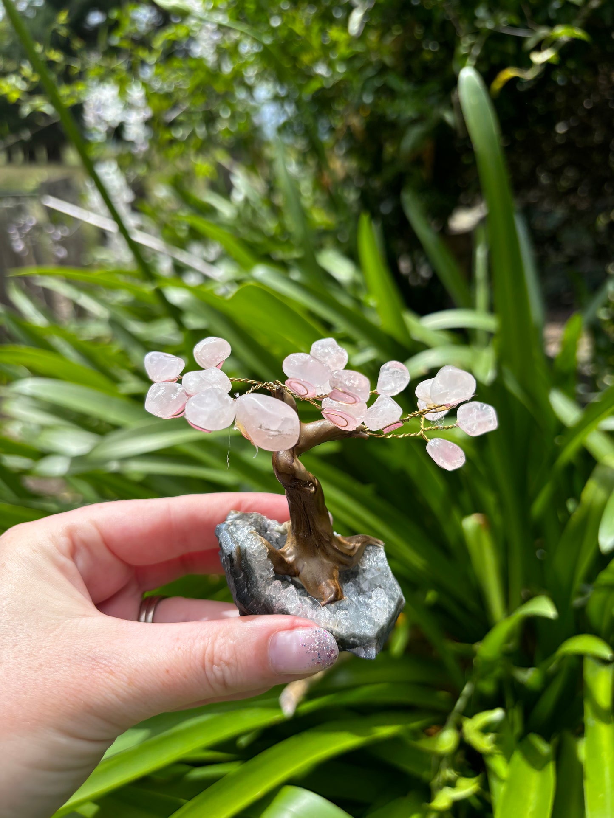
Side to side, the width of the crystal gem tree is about 8.8 centimeters.
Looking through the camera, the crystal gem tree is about 18.4 centimeters away.
